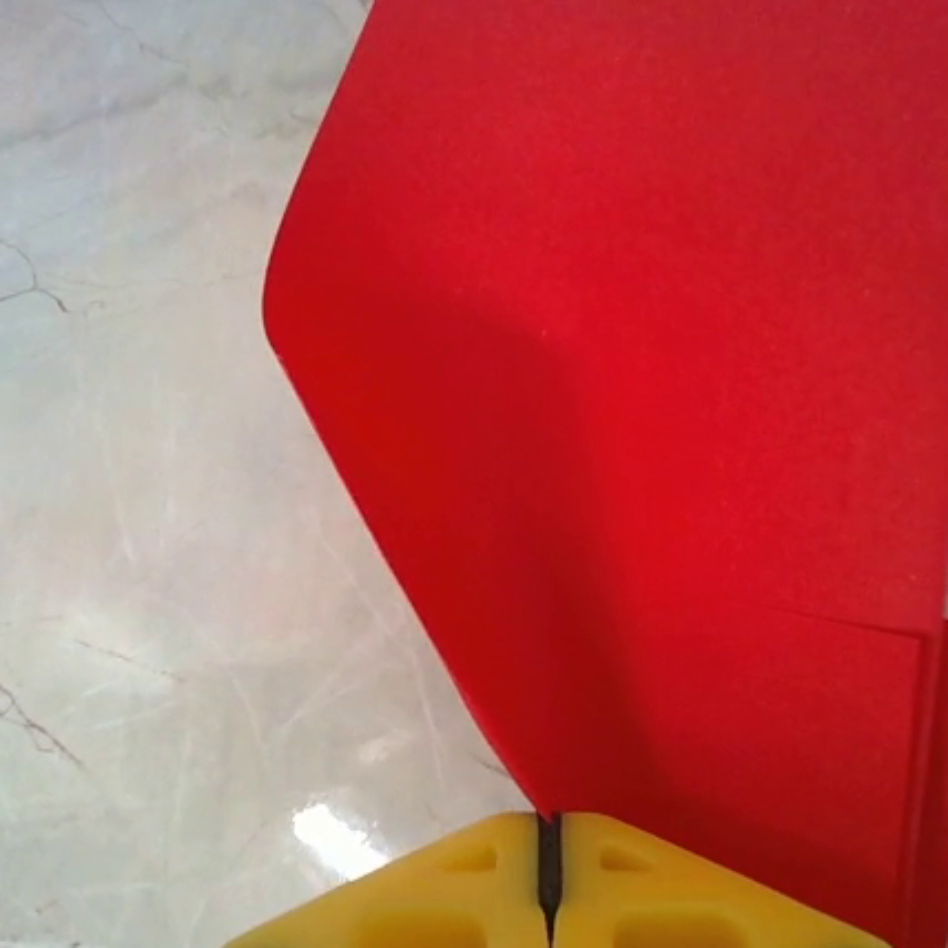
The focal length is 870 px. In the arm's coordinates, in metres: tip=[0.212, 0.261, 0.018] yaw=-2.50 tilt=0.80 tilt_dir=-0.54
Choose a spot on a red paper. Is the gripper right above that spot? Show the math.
Red paper: at (625, 275)
Spot straight below the gripper: (578, 856)
Offset right in the image ≈ 0.010 m
Offset up in the image ≈ 0.071 m
Image right, in the arm's axes = (cos(yaw), sin(yaw)) = (cos(-2.50), sin(-2.50)) = (-0.801, -0.598)
Image up, in the arm's axes = (-sin(yaw), cos(yaw)) = (0.598, -0.801)
Move = offset right × image right + offset up × image up = 0.010 × (-0.801, -0.598) + 0.071 × (0.598, -0.801) = (0.034, -0.063) m
New position = tip + move = (0.212, 0.261) + (0.034, -0.063) = (0.246, 0.198) m
Length of the move = √(0.034² + (-0.063)²) = 0.072 m
Lined up (within 0.02 m)? 0.072 ≥ 0.02, so no
